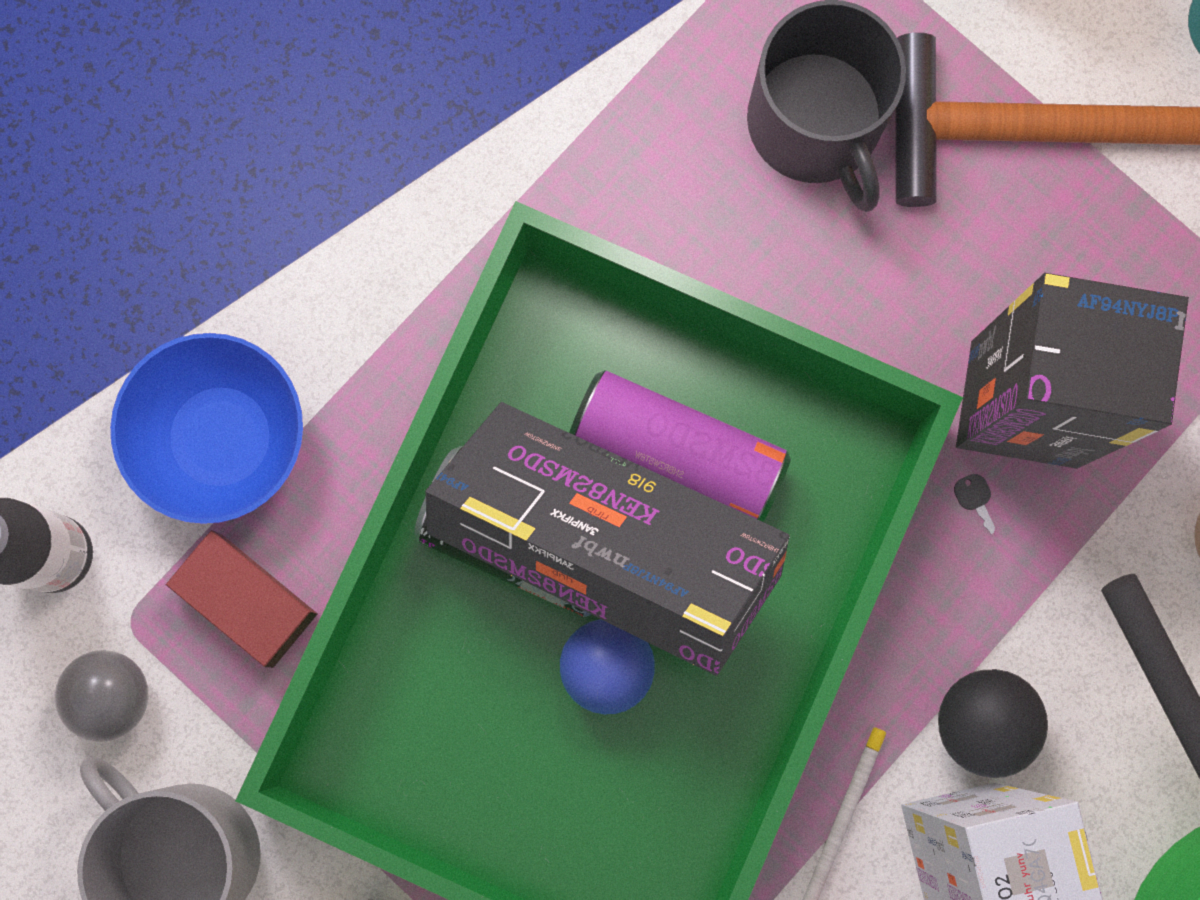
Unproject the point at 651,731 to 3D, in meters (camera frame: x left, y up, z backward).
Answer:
(-0.033, -0.178, -1.162)

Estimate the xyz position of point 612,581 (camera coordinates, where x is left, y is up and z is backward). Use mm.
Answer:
(-7, -75, -1046)

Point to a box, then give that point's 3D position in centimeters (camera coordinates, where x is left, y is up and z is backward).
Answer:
[607,536], at (-0.4, -5.0, -106.7)

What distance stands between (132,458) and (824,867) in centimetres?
50.4

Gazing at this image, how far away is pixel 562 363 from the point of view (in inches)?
46.97

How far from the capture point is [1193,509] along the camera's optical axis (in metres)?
1.187

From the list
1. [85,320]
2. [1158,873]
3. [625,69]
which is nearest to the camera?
[1158,873]

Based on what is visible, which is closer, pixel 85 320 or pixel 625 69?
pixel 625 69

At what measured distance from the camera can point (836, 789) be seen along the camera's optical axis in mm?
1161

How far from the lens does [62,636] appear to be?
3.851ft

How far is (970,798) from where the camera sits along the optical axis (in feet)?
3.609

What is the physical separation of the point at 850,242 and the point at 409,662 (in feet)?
1.301

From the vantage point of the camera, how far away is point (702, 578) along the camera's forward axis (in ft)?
3.445

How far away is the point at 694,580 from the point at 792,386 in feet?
0.647

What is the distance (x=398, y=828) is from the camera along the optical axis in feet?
3.785

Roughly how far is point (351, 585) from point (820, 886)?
0.347 metres

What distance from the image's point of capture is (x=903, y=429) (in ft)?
3.898

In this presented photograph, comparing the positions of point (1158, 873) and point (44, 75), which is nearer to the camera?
point (1158, 873)
